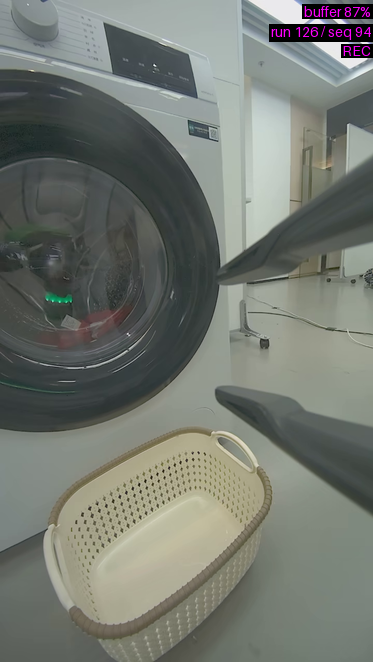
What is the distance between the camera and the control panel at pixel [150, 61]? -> 0.330 m
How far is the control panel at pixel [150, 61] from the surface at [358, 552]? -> 0.785 m
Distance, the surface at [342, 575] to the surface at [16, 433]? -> 0.519 m
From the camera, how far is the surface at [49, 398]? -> 0.370 m
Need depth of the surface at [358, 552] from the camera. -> 0.378 m
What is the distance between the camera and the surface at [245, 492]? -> 0.374 m
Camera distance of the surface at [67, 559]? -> 0.340 m
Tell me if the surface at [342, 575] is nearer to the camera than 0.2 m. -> no
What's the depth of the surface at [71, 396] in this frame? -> 0.383 m
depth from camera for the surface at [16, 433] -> 0.363 m
